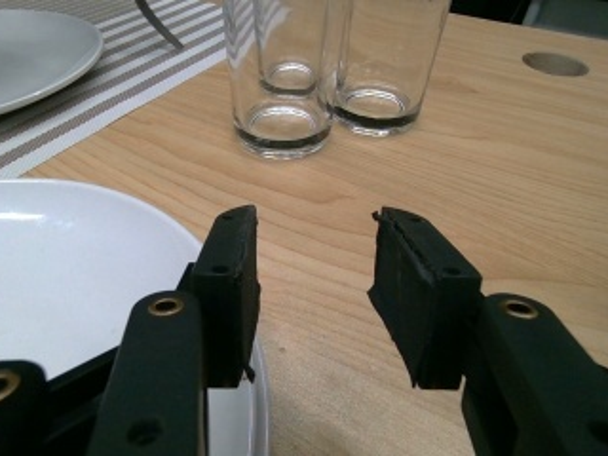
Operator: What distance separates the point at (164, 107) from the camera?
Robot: 10.5 in
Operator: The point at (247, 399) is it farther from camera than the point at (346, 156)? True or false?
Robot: False
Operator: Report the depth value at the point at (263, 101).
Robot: 8.1 in
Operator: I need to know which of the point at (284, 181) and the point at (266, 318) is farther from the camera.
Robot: The point at (284, 181)
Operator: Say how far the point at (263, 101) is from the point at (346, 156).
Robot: 2.3 in
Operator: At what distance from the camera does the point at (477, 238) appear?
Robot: 7.5 in
